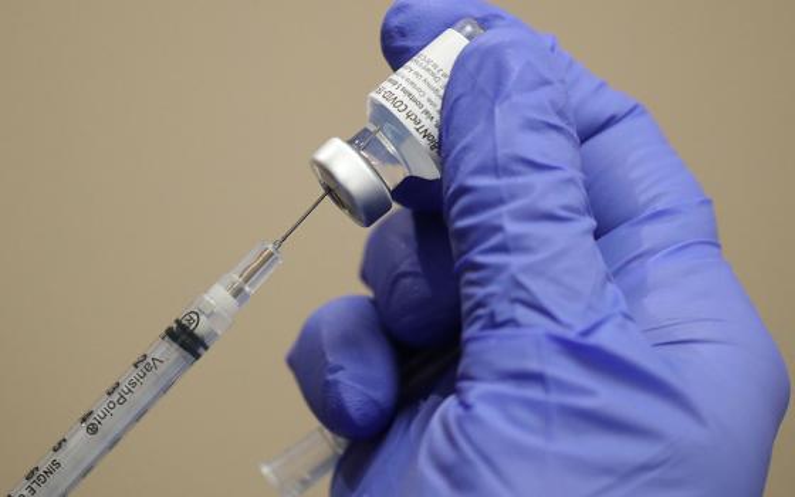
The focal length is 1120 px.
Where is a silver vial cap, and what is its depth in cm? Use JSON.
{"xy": [351, 182], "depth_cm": 15.9}
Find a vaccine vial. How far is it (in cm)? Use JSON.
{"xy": [393, 132], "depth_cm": 16.5}
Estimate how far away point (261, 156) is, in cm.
25.1
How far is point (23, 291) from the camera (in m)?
0.251
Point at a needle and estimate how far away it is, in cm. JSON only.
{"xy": [300, 220], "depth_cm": 17.2}
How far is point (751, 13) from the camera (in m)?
0.243
